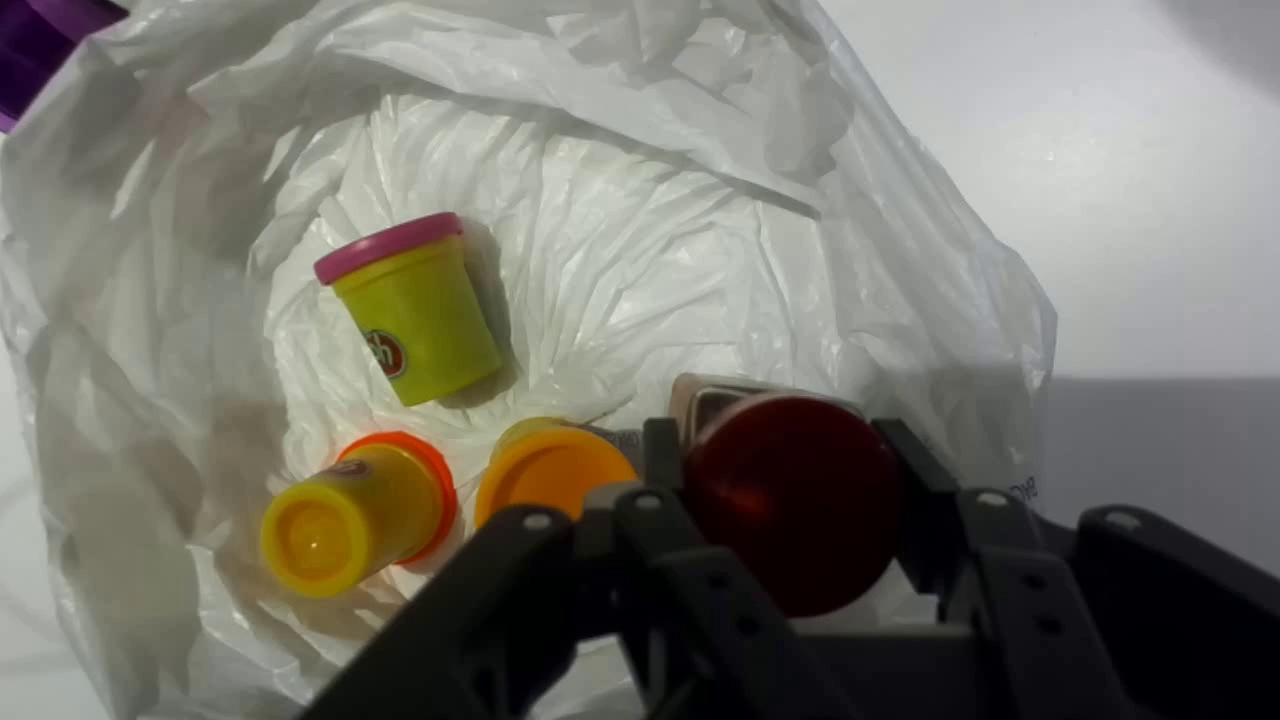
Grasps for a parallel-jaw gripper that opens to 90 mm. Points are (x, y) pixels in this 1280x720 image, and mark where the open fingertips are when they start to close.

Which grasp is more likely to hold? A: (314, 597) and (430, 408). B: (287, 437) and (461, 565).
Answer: B

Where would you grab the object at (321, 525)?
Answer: [[326, 437], [415, 583]]

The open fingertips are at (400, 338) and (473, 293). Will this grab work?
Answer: No

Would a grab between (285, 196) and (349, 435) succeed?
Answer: No

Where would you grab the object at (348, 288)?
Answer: [[362, 349], [510, 279]]

